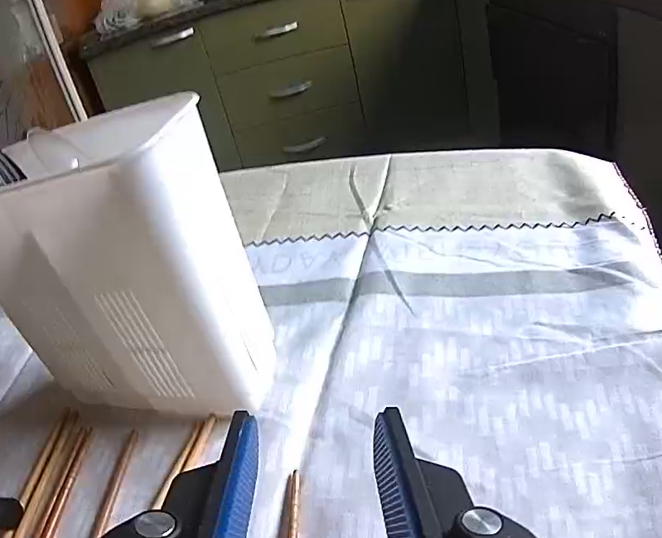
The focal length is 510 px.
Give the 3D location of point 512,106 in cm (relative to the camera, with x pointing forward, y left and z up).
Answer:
(142.3, -54.7, 49.5)

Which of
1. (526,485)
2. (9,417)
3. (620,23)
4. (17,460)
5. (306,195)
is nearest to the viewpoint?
(526,485)

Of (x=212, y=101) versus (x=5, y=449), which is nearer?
(x=5, y=449)

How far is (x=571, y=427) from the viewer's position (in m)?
0.218

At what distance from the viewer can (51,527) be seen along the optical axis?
219mm

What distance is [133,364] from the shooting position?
24.6 cm

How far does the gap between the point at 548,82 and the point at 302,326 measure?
115.1 cm

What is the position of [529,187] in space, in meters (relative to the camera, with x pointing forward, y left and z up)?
(0.388, -0.160, 0.067)

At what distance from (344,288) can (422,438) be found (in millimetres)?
128

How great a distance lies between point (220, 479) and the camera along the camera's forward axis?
8.9 cm

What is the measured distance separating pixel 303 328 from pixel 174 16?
1543mm

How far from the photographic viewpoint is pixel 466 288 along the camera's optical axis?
30.9cm

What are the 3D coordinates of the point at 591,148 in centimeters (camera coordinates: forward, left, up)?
(106.9, -61.3, 29.0)

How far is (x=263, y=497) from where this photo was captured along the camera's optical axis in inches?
8.78

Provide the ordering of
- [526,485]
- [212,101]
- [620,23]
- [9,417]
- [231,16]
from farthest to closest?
[212,101] → [231,16] → [620,23] → [9,417] → [526,485]

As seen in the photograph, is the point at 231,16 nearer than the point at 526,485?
No

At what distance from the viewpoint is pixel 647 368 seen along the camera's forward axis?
0.753 feet

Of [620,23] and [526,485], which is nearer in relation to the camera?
[526,485]

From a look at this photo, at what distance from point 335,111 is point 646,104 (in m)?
1.157

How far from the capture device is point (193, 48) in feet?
5.095

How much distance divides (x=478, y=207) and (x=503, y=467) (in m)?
0.218

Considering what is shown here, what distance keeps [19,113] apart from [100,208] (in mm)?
1192

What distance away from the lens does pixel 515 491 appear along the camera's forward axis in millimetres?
199
